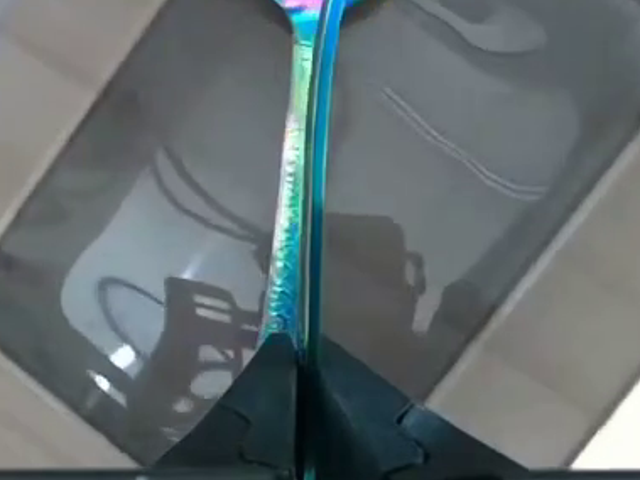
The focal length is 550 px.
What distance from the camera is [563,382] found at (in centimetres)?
14.5

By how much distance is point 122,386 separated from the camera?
147 mm

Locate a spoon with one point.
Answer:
[294,169]

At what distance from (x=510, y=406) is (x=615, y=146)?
70 millimetres

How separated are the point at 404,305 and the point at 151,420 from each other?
7.6cm

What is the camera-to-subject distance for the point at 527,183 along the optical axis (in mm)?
146

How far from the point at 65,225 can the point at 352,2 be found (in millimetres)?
98

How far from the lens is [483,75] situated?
14.8 centimetres

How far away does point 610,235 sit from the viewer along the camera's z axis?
14.6 centimetres

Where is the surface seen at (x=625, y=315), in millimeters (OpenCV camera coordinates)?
(75, 19, 145)

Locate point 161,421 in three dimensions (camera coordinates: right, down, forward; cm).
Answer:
(-4.4, 5.0, 14.6)

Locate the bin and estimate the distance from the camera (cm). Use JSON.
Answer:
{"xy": [142, 257], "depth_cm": 14.8}

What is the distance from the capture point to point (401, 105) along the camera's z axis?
148 millimetres

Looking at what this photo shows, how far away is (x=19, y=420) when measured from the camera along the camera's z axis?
0.15 m

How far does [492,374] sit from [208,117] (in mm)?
100

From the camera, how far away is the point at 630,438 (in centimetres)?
14.6
